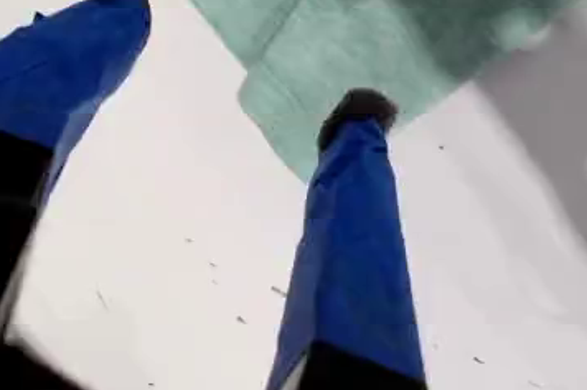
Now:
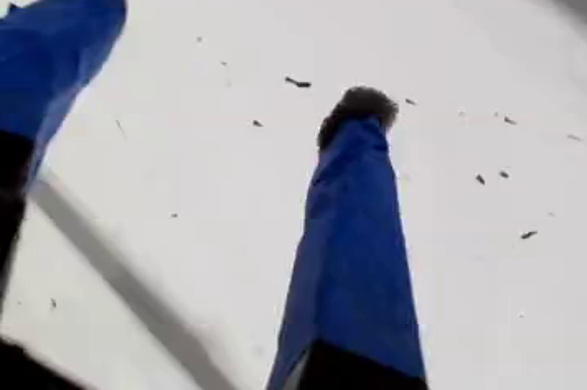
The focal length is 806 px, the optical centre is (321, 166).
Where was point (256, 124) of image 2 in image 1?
[235, 318]
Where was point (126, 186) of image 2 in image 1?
[98, 350]
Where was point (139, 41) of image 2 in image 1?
[130, 236]
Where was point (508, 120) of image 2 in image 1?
[477, 360]
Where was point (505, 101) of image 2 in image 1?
[474, 343]
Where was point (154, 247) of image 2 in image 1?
out of view
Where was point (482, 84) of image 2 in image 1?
[454, 327]
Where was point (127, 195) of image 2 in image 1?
[99, 357]
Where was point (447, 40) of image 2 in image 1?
[426, 288]
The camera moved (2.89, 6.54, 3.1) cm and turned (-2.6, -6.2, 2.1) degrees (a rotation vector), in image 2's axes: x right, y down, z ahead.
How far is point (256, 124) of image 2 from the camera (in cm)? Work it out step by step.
In image 1: (235, 318)
Lens distortion: small
Corrected for the turn = (235, 318) rotated by (2.6, 6.2, -2.1) degrees = (328, 281)
Disparity in y = 281 - 124 = 157 px
Pixels from centre = 281 - 166 = 115 px
Depth = (focal length * move down - pixels from centre * move ahead) / disparity = (806 * 6.54 - 115 * 3.1) / 157 = (5271.24 - 356.5) / 157 = 4914.74 / 157 = 31.3 cm
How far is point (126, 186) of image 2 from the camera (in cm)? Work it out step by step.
In image 1: (98, 350)
Lens distortion: small
Corrected for the turn = (98, 350) rotated by (2.6, 6.2, -2.1) degrees = (197, 314)
Disparity in y = 314 - 186 = 128 px
Pixels from centre = 314 - 166 = 148 px
Depth = (focal length * move down - pixels from centre * move ahead) / disparity = (806 * 6.54 - 148 * 3.1) / 128 = (5271.24 - 458.8) / 128 = 4812.44 / 128 = 37.6 cm
